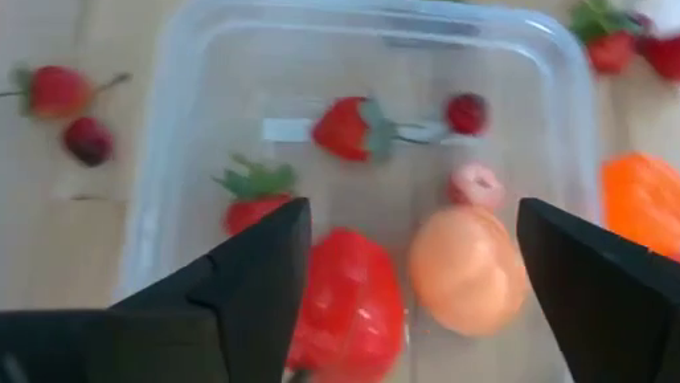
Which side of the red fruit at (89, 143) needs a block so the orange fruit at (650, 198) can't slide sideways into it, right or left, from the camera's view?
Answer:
right
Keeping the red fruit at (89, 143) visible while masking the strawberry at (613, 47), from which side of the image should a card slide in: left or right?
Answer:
right
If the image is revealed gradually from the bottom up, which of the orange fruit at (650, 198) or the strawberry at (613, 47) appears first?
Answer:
the orange fruit
